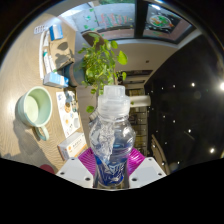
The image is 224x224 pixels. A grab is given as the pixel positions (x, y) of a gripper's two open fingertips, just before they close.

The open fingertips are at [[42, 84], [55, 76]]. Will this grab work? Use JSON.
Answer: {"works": false, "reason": "blocked"}

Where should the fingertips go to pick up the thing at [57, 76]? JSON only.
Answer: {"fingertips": [[50, 90], [53, 71]]}

